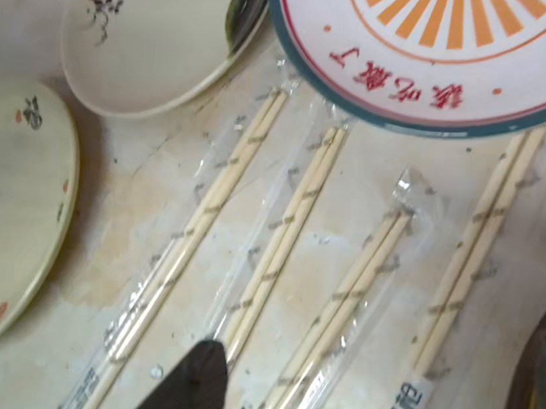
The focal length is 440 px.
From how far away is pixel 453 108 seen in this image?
6.82 inches

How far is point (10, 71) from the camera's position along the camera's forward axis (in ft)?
1.16

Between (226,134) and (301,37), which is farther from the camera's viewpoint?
(226,134)

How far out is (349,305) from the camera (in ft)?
0.64

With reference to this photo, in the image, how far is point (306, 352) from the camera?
202mm

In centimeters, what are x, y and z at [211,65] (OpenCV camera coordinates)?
(-3.4, -7.6, 26.2)

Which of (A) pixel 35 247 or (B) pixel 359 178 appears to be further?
(A) pixel 35 247

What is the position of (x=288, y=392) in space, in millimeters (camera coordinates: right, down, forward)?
(9, 72, 203)

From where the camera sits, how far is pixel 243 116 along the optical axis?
9.52 inches

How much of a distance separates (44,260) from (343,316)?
0.520ft

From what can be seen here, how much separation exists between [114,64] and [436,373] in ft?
0.81

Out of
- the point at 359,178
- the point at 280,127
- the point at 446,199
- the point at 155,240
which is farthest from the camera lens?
the point at 155,240

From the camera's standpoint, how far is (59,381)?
26.6 centimetres

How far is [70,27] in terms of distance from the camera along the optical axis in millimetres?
307

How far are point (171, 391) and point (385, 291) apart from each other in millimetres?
114

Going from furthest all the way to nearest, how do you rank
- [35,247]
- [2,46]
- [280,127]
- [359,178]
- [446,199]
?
[2,46] > [35,247] > [280,127] > [359,178] > [446,199]

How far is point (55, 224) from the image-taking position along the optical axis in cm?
28.8

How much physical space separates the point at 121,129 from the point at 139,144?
1.9 cm

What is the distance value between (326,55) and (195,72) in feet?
0.29

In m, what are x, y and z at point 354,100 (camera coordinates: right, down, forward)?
(0.036, -0.043, 0.191)

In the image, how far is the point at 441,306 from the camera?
0.18 metres

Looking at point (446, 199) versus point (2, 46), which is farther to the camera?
point (2, 46)

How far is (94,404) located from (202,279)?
73mm
